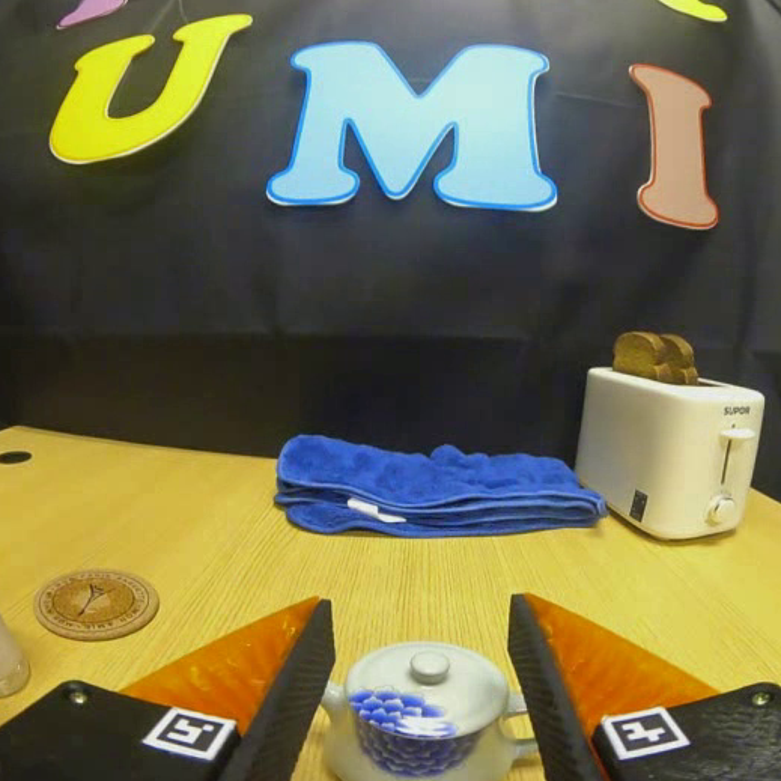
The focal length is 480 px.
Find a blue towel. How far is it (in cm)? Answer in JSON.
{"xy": [456, 492], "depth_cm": 46.1}
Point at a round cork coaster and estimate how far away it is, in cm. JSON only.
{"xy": [95, 605], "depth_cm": 23.4}
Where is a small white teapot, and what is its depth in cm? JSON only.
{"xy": [423, 748], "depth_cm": 11.1}
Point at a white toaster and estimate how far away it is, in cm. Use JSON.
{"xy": [670, 435], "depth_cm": 40.1}
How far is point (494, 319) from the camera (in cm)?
60.1
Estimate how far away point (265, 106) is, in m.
0.54
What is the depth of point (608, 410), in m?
0.52
